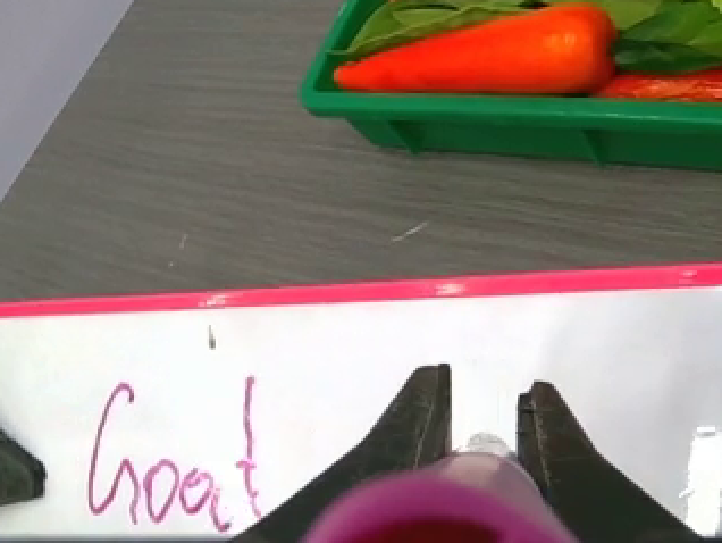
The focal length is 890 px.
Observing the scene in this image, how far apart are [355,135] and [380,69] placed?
0.328 feet

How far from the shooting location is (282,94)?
654 millimetres

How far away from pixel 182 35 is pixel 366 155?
0.27 metres

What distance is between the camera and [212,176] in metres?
0.65

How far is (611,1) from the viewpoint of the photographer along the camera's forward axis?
0.44m

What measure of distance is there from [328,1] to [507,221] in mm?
281

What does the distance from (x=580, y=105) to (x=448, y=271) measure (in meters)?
0.12

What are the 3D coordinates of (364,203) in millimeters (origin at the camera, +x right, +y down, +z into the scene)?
(3, -42, 554)

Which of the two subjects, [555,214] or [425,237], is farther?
[425,237]

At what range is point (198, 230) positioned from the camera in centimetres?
63.0

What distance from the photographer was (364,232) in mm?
541

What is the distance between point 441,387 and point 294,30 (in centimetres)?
58.4

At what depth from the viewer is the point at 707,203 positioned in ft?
1.38

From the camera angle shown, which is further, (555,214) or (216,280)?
(216,280)

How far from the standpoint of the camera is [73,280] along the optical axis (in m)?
0.68

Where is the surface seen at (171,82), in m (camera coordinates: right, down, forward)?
(-0.148, -0.150, 0.741)

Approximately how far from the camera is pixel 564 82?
416 millimetres

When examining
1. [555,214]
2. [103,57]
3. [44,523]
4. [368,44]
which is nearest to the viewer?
[44,523]

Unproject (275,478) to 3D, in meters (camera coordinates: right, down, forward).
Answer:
(-0.025, 0.062, 0.272)

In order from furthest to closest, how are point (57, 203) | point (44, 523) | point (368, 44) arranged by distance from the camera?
point (57, 203), point (368, 44), point (44, 523)

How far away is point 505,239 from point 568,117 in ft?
0.29

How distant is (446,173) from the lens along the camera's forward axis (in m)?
0.53
